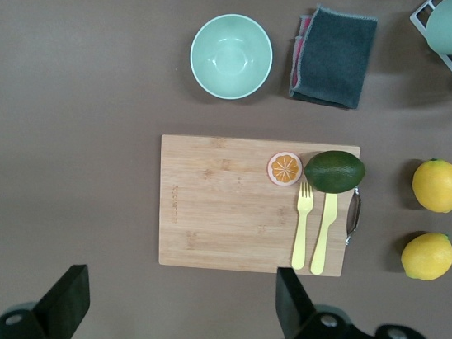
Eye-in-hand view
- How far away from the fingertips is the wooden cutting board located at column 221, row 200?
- 15.2 inches
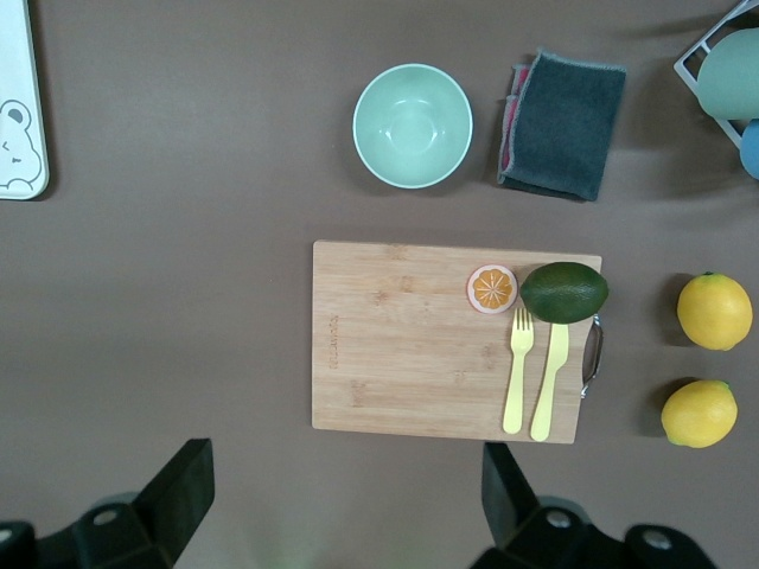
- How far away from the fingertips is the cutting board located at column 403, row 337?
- 15.2 inches
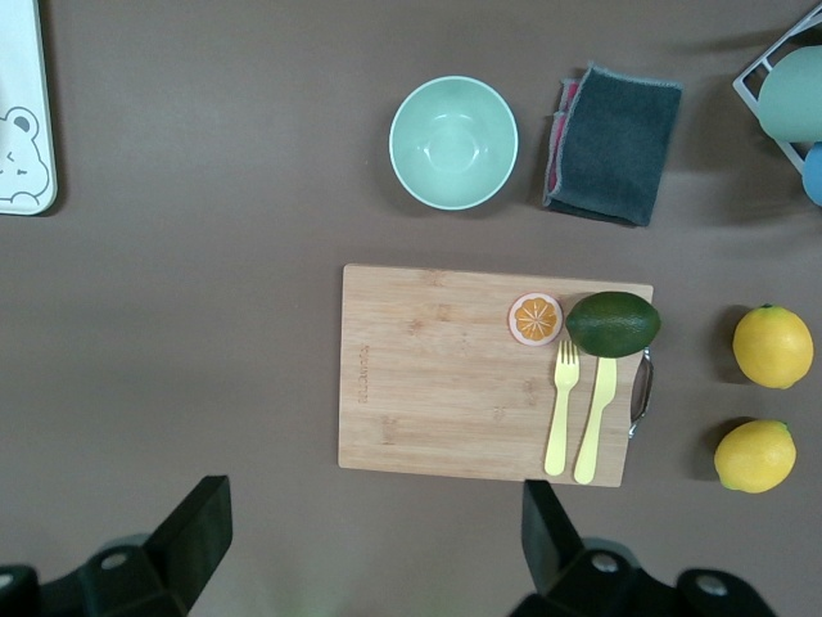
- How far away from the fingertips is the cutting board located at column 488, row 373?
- 15.5 inches
